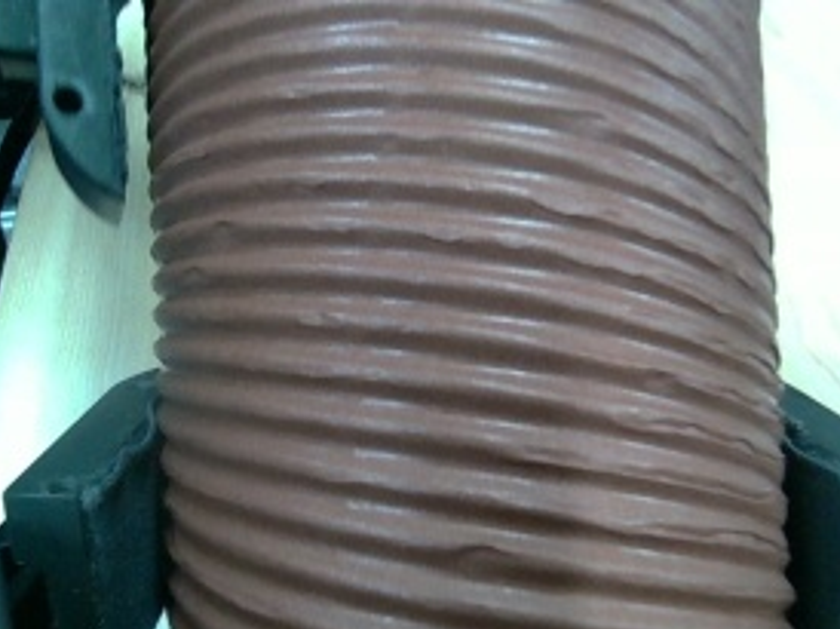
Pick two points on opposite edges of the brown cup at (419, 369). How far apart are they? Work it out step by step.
True size ≈ 6.5 cm
Edge pixels: (162, 378), (772, 358)
Apparent size = sqrt((772 - 162)^2 + (378 - 358)^2) = 610 px
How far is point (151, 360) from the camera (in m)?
0.25
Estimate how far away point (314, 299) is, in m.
0.06
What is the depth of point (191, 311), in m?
0.07
